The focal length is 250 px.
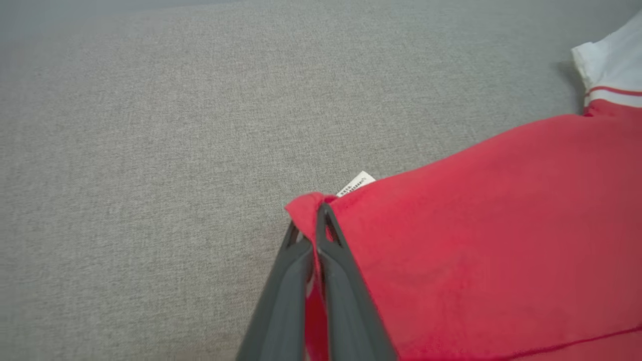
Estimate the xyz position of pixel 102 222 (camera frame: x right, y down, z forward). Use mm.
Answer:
(-131, 29, 144)

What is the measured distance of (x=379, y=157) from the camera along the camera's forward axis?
170 mm

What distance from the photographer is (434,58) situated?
225 millimetres

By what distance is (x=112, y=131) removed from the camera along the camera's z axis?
0.176 metres

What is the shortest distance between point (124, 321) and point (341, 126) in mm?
172

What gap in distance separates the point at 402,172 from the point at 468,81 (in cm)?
11.7

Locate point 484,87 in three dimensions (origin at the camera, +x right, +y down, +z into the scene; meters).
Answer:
(0.141, -0.075, 0.208)

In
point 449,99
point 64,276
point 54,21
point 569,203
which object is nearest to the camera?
point 64,276

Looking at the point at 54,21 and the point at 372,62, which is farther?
the point at 54,21

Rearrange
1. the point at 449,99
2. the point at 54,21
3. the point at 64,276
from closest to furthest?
1. the point at 64,276
2. the point at 449,99
3. the point at 54,21

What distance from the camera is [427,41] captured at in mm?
239

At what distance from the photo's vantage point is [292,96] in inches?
7.68

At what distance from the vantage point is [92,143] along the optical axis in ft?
0.559

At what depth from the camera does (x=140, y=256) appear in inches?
5.37

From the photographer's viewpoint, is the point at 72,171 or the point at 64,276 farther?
the point at 72,171

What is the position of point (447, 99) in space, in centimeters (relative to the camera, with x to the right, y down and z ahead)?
(10.3, -6.1, 19.8)

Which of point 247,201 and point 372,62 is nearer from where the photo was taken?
point 247,201

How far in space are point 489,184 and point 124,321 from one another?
0.223 meters

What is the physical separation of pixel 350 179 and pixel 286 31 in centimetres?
17.3

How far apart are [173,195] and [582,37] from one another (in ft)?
1.475

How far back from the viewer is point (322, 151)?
171 mm

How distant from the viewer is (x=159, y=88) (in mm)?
197
